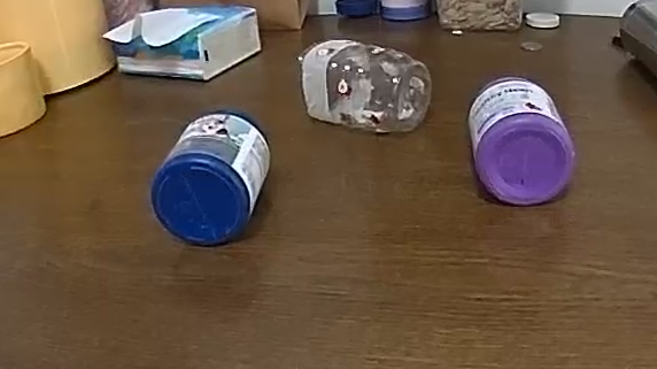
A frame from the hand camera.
[request] If you cut out the purple cup located at 520,141 and the blue cup located at 210,176 and pasted them in a row reversing their left-to-right order, which would be leftmost, the purple cup located at 520,141 or the blue cup located at 210,176?
A. the purple cup B. the blue cup
[reply] A
[request] Which way would a fan aimed from the purple cup located at 520,141 at the blue cup located at 210,176 push the air, left or right as seen by the camera?
A. right B. left
[reply] B
